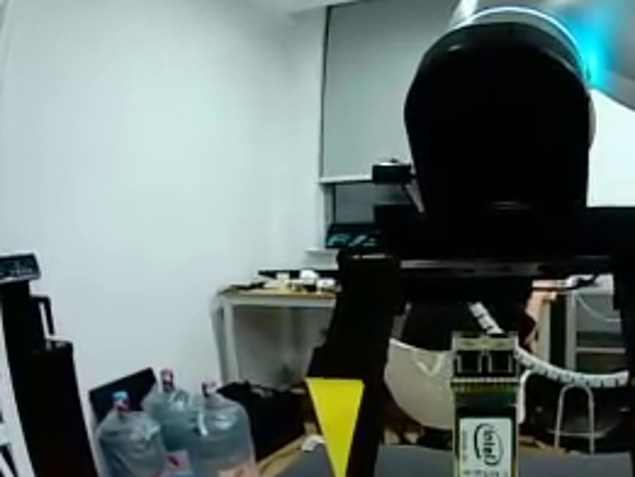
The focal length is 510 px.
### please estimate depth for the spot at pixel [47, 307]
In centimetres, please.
175 cm

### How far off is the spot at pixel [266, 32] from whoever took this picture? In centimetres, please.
321 cm

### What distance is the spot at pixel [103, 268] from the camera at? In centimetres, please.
220 cm

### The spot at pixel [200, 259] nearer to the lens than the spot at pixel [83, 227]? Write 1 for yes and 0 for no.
0

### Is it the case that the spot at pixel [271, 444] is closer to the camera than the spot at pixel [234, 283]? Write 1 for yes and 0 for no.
1

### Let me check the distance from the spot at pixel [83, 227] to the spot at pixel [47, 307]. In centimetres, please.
47 cm

